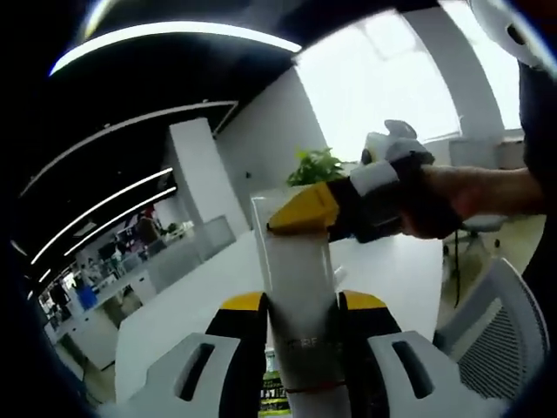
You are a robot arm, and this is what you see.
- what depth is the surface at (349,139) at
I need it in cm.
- 201.3 cm
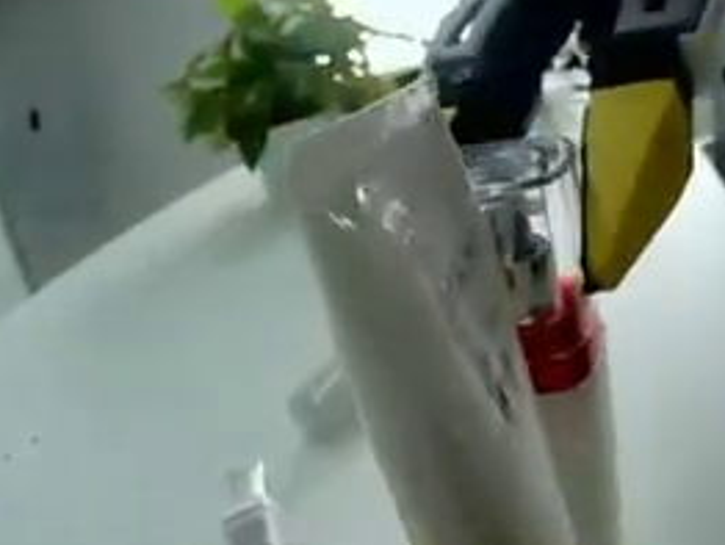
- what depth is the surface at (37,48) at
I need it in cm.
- 249.3 cm
